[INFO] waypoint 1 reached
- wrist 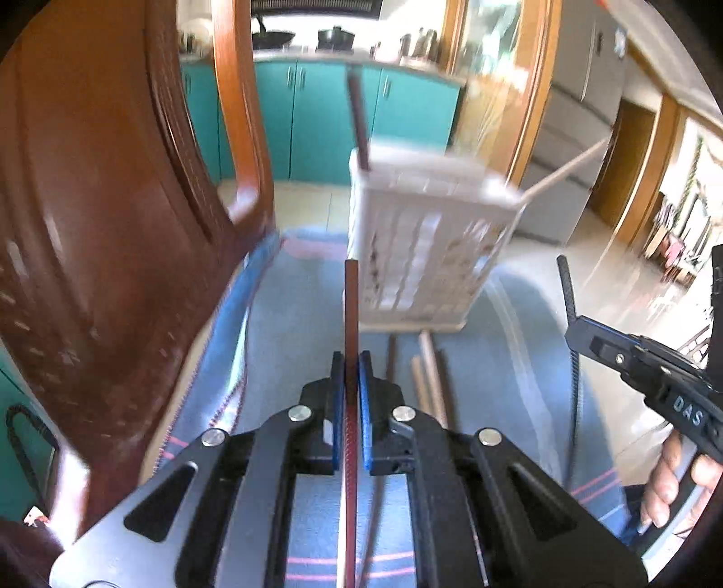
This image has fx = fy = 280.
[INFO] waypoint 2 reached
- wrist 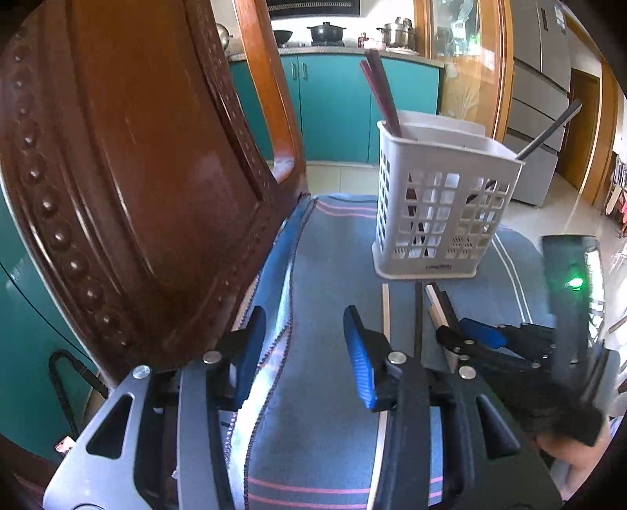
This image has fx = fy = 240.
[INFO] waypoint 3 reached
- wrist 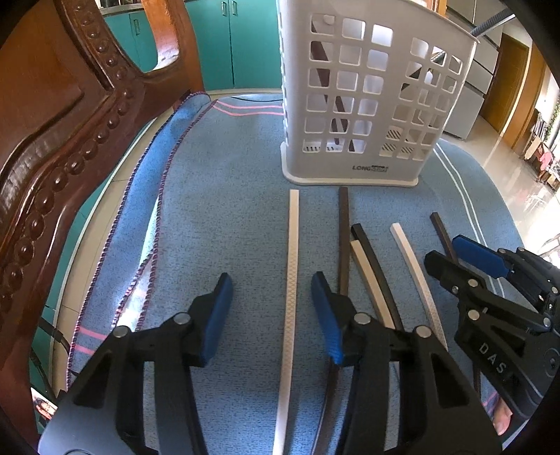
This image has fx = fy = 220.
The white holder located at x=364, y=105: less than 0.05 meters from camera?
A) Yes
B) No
B
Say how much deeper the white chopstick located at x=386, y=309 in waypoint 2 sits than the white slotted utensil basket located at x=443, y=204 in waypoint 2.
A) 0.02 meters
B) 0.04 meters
B
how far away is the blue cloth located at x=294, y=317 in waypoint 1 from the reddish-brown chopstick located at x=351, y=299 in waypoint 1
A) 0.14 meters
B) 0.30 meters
A
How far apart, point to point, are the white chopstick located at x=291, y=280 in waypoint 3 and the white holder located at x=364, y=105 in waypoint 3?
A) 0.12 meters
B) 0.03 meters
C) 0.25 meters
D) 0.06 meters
A
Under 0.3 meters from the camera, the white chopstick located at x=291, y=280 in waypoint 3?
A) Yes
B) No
A
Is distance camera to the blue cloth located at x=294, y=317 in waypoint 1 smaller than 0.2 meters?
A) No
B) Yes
A
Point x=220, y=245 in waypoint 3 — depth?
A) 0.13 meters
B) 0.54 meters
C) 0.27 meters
A
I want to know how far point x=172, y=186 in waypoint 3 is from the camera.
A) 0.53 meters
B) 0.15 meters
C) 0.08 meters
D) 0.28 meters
B
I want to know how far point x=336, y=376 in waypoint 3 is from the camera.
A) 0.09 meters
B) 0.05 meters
A
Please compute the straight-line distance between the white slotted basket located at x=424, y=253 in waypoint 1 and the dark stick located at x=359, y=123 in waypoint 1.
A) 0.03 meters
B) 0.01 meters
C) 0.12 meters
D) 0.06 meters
C
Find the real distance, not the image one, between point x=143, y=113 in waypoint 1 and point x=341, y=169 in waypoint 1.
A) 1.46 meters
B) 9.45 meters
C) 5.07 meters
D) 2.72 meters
A
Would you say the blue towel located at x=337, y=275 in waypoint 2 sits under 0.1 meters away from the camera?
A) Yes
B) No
B
